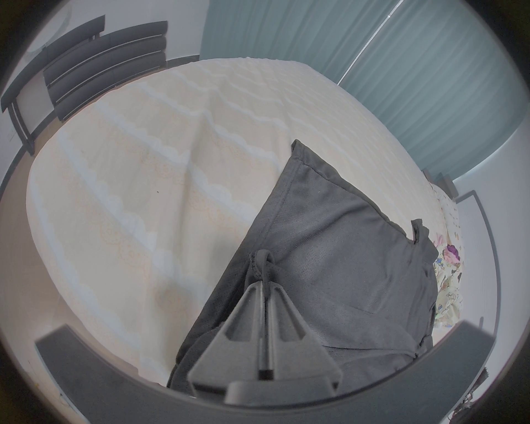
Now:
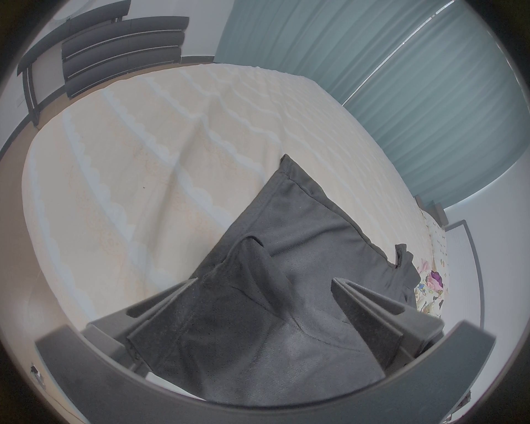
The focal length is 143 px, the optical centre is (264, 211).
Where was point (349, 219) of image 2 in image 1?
[366, 199]
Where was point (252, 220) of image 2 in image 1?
[276, 209]
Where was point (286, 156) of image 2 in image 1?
[296, 141]
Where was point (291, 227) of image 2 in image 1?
[314, 213]
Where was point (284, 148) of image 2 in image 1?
[292, 134]
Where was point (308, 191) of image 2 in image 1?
[324, 175]
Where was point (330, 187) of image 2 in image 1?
[343, 168]
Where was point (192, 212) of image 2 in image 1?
[213, 210]
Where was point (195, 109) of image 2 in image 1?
[196, 106]
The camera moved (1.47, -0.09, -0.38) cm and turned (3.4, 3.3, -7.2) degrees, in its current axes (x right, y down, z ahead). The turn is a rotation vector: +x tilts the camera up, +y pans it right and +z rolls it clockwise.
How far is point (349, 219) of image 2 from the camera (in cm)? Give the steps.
Match in image 1: (366, 199)
Lens distortion: too large to triangulate
Depth ≈ 21.3 cm
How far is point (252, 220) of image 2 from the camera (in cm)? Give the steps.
Match in image 1: (276, 209)
Lens distortion: small
With the camera's turn undone = (276, 209) rotated by (-3.4, -3.3, 7.2) degrees = (267, 218)
Disparity in x = 267 - 252 = 15 px
Pixels from centre = 267 - 264 = 3 px
Depth = (focal length * move right - pixels from centre * move ahead) / disparity = (143 * 1.47 - 3 * (-0.38)) / 15 = (210.21 - (-1.14)) / 15 = 211.35 / 15 = 14.1 cm
